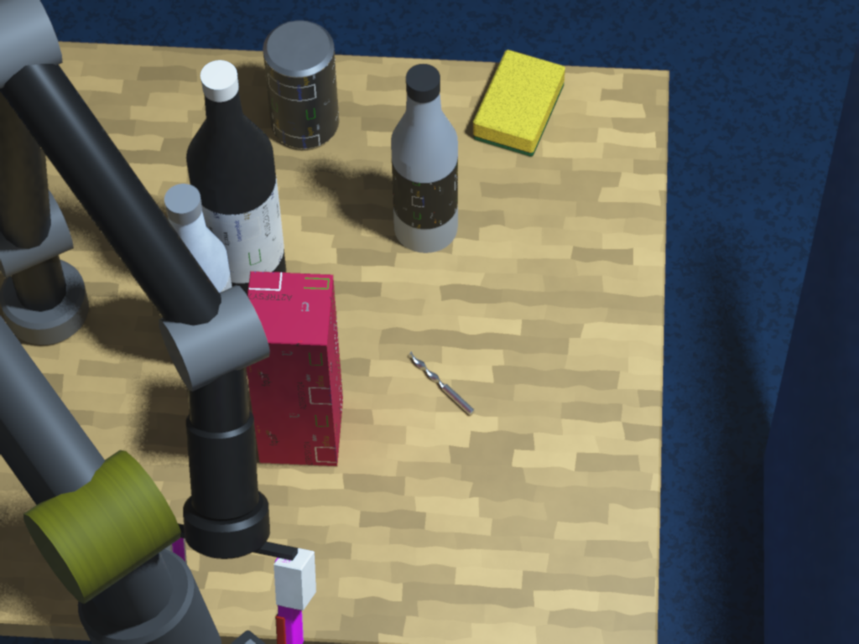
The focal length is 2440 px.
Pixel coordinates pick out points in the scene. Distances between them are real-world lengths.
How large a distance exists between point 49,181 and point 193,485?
544 mm

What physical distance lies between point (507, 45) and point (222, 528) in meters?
1.650

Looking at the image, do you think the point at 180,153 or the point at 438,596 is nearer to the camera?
the point at 438,596

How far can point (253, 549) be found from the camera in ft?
6.249

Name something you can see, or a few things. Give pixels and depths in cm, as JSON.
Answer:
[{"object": "sponge", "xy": [518, 103], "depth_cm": 233.7}]

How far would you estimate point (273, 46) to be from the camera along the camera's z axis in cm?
226.0

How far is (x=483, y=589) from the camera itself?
210.3 centimetres

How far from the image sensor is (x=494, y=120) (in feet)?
7.636

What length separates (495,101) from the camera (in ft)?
7.673

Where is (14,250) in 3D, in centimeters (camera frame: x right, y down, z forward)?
(-35.9, -6.2, 211.4)

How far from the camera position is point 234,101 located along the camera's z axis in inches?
80.16

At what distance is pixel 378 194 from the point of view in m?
2.320

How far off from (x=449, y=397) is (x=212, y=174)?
30.3 cm

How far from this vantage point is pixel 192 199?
2039mm

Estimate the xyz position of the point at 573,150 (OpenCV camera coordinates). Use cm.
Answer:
(13.8, -16.5, 234.4)

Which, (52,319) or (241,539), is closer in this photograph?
(241,539)

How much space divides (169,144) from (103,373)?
259mm

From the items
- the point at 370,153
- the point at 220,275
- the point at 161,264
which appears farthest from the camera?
the point at 370,153
